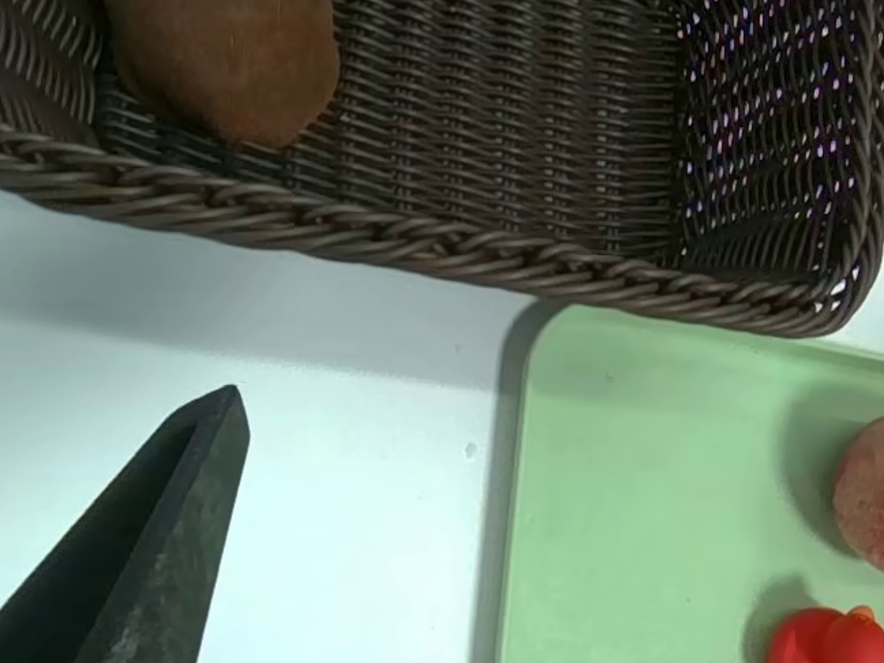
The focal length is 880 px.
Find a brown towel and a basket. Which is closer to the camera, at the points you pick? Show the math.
Brown towel: pixel (221, 12), depth ~ 25.8 cm
Basket: pixel (598, 138), depth ~ 37.2 cm
Comparison: 25.8 < 37.2
Closer to the camera: brown towel
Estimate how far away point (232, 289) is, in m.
0.334
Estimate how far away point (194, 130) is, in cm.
30.3
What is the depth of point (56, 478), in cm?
30.7
